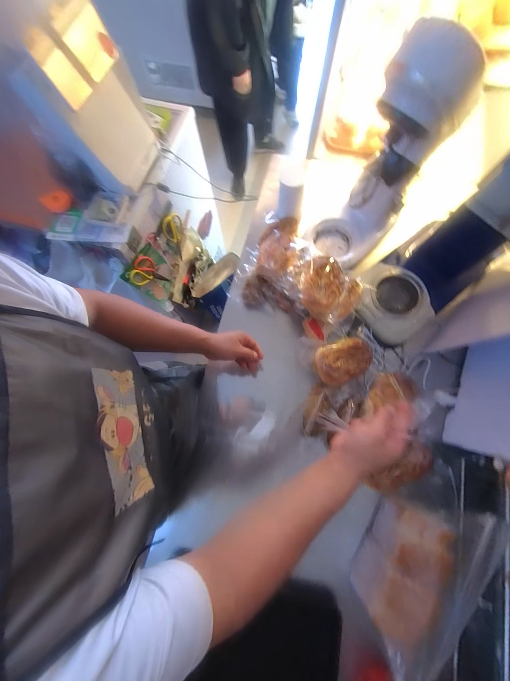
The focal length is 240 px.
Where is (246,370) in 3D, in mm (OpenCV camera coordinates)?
(-28, 97, 782)

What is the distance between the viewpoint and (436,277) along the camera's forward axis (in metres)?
0.65

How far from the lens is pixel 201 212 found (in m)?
1.14

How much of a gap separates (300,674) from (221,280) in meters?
1.30

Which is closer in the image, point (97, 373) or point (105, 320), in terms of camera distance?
point (97, 373)

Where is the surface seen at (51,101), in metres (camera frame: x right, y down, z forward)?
(-0.476, -0.558, 0.561)

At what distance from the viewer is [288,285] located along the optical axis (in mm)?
621

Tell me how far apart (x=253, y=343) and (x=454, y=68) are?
57.4cm

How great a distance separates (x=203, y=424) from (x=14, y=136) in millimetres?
917

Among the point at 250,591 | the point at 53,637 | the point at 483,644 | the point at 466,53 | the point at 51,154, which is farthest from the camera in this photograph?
the point at 51,154

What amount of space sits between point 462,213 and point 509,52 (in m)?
0.59

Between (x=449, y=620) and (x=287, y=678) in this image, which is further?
(x=287, y=678)

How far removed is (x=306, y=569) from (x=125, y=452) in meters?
0.62

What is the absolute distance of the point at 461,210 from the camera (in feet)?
1.74

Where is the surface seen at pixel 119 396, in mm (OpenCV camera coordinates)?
(-179, 74, 318)

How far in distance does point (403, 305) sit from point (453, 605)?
59.0 centimetres

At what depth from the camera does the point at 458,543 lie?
420 mm

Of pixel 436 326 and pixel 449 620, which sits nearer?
pixel 449 620

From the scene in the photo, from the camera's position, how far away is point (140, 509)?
11.10 inches

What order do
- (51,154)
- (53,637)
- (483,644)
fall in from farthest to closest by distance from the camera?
(51,154), (483,644), (53,637)

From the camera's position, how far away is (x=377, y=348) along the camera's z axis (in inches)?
25.45

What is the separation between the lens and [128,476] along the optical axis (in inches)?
11.40

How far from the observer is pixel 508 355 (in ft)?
1.79
